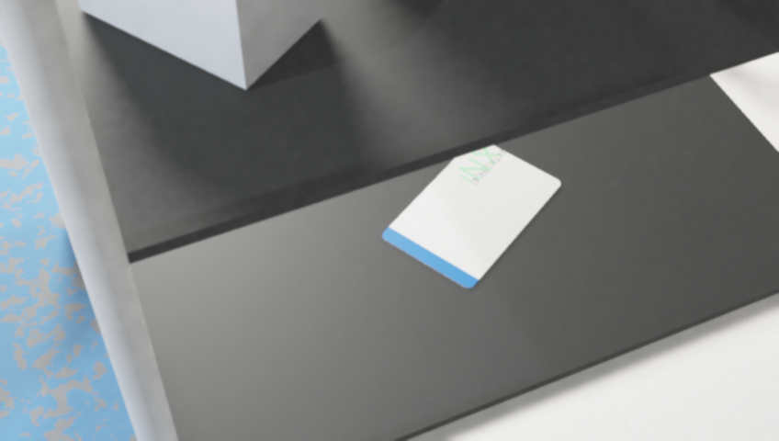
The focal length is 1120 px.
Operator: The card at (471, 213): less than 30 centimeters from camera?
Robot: No
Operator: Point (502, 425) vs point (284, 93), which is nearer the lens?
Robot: Point (284, 93)
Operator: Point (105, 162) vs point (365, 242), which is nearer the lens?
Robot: Point (105, 162)
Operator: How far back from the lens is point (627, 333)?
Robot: 52.2 centimeters
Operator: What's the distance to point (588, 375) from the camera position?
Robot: 51.3 centimeters
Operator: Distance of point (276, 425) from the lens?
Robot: 48.8 centimeters
